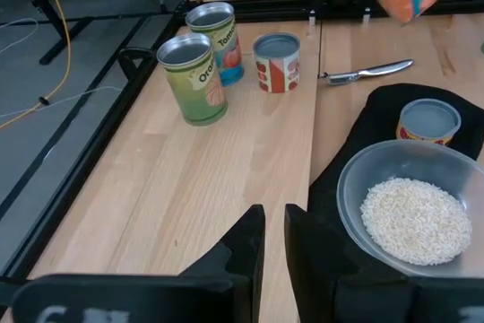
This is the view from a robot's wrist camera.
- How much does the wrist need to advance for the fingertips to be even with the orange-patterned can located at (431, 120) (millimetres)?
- 250 millimetres
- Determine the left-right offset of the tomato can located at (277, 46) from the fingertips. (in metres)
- 0.032 metres to the right
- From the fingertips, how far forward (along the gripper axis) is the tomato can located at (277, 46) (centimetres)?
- 33.3 centimetres
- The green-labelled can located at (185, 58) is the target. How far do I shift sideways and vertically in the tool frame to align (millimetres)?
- 86 millimetres to the left, 56 millimetres up
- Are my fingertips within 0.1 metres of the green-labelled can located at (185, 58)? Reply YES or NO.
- NO
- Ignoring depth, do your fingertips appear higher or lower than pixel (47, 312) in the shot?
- higher
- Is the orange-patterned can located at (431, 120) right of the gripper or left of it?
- right
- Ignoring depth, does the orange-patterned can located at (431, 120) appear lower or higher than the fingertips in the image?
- higher
